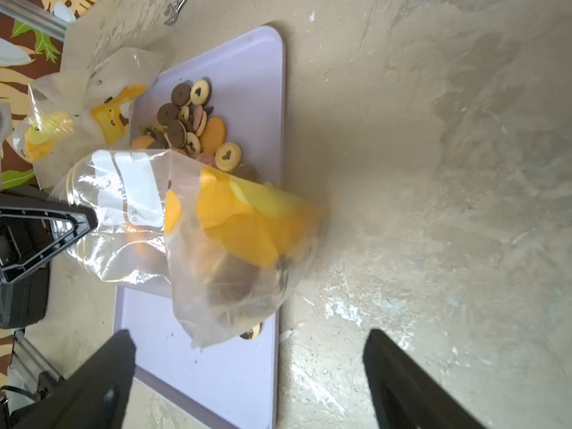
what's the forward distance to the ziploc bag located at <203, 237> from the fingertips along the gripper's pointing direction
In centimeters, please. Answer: 6.9 centimeters
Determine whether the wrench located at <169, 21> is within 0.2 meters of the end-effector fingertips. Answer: No
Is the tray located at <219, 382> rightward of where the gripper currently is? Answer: No
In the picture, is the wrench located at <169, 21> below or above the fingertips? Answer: Above
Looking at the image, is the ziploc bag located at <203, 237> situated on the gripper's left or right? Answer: Left
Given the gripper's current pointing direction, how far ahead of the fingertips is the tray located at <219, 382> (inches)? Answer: 4.4 inches
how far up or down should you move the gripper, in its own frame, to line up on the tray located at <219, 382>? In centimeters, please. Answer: Down: 20.9 centimeters
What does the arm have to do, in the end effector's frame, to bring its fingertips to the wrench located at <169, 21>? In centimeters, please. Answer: Left: 12.0 centimeters; up: 10.4 centimeters; forward: 41.5 centimeters
